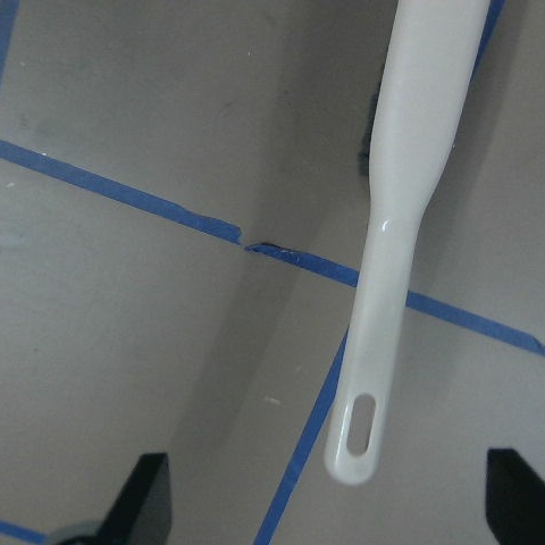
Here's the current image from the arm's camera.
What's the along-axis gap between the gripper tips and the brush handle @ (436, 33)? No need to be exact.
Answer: 9 cm
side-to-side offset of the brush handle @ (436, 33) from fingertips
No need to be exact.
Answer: right by 5 cm
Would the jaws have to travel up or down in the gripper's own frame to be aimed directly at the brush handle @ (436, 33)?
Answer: up
